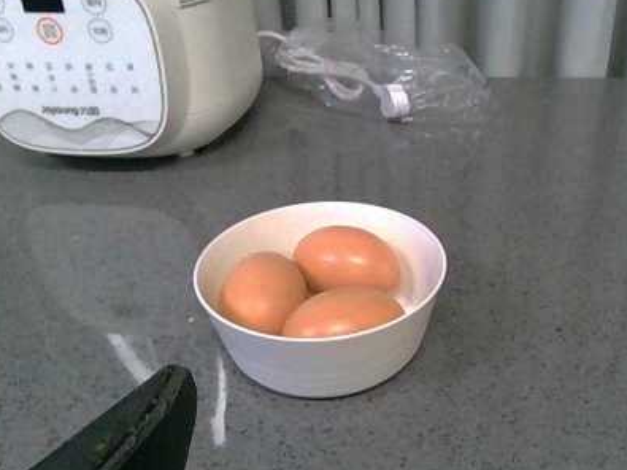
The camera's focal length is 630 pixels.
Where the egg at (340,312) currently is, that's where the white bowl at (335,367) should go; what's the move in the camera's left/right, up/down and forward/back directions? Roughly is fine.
0 inches right; 1 inch up; 0 inches forward.
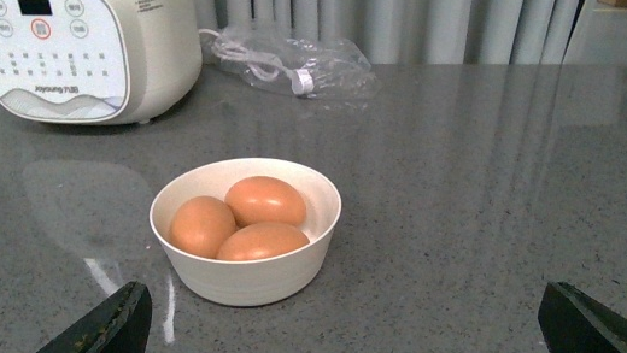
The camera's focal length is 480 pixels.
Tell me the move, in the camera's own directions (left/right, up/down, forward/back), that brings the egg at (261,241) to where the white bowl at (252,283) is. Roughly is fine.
0 inches left; 1 inch down; 0 inches back.
